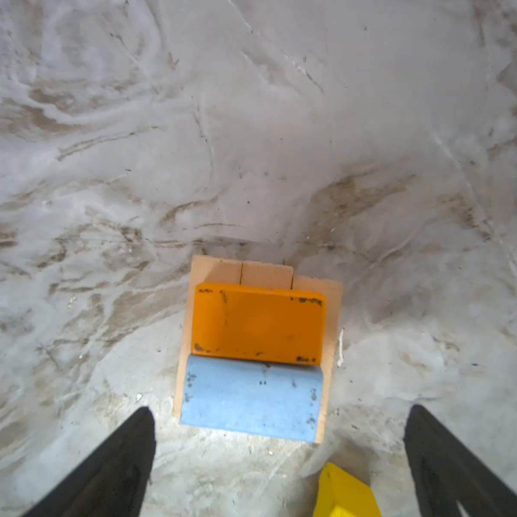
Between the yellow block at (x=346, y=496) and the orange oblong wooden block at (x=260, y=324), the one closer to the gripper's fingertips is the orange oblong wooden block.
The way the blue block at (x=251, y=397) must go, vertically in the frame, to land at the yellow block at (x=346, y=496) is down.
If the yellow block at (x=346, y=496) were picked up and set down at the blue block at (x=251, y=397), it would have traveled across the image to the left.
